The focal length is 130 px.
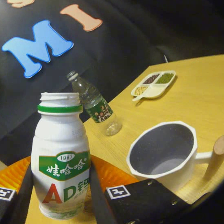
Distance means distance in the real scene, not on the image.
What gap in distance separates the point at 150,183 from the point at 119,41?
2.928 ft

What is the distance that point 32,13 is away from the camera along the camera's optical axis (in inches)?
19.76

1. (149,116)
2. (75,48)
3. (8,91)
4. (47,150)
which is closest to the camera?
(47,150)

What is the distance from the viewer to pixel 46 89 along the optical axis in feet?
2.01

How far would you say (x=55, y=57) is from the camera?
24.26 inches

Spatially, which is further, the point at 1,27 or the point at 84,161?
the point at 1,27

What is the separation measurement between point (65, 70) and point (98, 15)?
52.7 cm

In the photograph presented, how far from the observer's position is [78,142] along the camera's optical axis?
105 millimetres

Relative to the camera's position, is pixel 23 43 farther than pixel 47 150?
Yes

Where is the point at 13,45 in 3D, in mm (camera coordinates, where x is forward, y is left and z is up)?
(493, 501, 427)

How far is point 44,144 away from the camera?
0.303 ft

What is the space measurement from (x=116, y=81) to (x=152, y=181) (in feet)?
2.47

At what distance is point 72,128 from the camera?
0.10m

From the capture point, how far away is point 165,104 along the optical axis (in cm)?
35.2

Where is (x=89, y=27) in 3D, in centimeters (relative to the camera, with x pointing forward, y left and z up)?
(67.4, 8.4, 60.0)

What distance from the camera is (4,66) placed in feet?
1.60

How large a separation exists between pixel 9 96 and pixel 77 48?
0.49 meters
